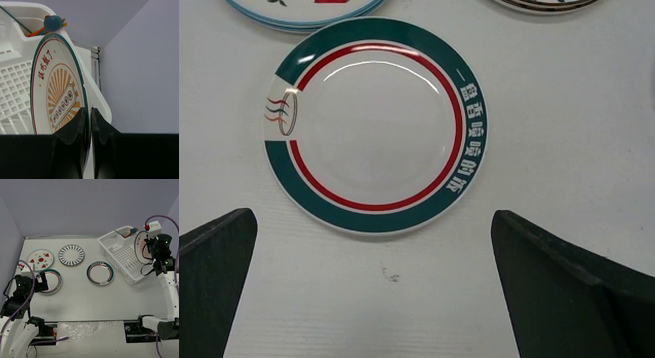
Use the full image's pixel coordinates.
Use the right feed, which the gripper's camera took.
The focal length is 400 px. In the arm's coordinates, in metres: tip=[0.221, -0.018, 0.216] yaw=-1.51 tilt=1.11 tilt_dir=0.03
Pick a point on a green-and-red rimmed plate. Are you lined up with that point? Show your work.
Green-and-red rimmed plate: pixel (372, 123)
Going straight down, the gripper lands at: (370, 243)
Error right in the picture ≈ 0.000 m
Error up in the picture ≈ 0.108 m
Picture right, in the arm's axes = (cos(yaw), sin(yaw)) = (cos(-1.51), sin(-1.51)) = (0.061, -0.998)
Picture up, in the arm's axes = (-sin(yaw), cos(yaw)) = (0.998, 0.061)
Move = error right · picture right + error up · picture up = 0.000 · (0.061, -0.998) + 0.108 · (0.998, 0.061) = (0.108, 0.007) m
Target = tip + move = (0.221, -0.018) + (0.108, 0.007) = (0.329, -0.011) m
Length of the move = √(0.108² + 0.007²) = 0.108 m
Lined up (within 0.02 m)? 0.108 ≥ 0.02, so no
